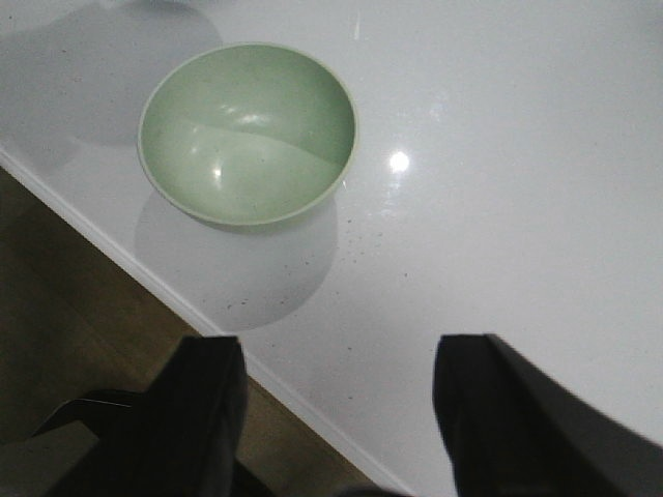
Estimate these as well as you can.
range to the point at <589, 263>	35.0 centimetres
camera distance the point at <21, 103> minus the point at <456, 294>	5.2 centimetres
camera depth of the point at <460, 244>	35.3 centimetres
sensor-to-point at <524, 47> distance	43.0 centimetres
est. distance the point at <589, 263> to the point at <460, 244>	8.8 centimetres
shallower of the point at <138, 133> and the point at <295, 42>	the point at <138, 133>
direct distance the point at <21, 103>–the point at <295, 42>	21.7 centimetres
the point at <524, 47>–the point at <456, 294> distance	23.1 centimetres
